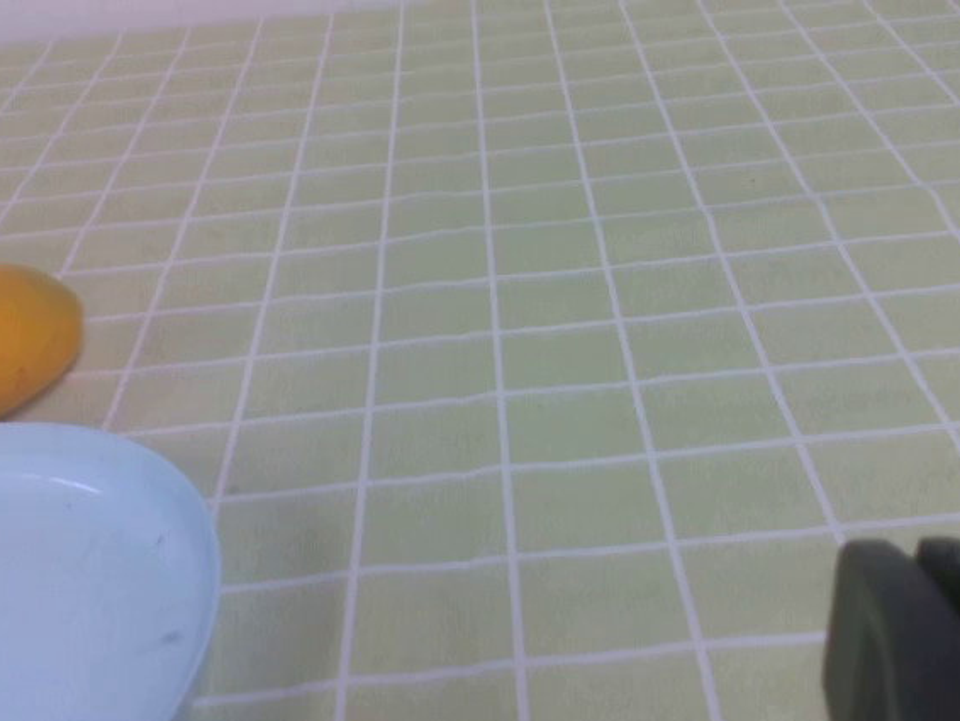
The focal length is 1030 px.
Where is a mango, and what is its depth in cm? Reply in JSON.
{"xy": [19, 340], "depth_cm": 38.2}
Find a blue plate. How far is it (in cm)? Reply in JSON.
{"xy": [65, 596], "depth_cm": 31.7}
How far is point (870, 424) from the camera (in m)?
0.363
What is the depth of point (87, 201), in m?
0.529
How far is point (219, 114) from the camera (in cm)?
60.3
